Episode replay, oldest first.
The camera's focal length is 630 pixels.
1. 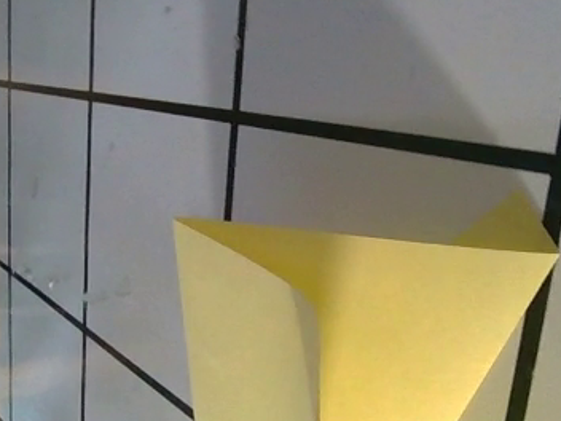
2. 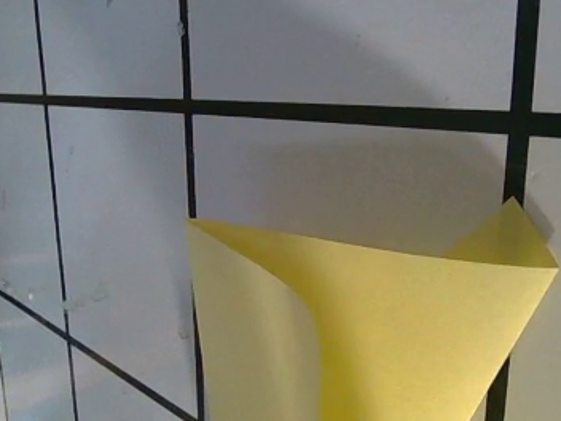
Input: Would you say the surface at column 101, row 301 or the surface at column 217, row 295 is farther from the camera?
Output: The surface at column 101, row 301
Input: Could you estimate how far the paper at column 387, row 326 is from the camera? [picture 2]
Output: 11.6 cm
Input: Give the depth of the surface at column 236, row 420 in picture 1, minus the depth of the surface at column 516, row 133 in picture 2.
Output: 3.4 cm
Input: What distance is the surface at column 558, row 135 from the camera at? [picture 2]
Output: 10.1 cm
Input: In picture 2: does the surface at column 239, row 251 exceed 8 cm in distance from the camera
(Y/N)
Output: Y
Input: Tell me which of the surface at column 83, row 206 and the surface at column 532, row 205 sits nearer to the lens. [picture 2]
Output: The surface at column 532, row 205
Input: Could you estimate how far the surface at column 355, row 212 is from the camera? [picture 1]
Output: 15.0 cm
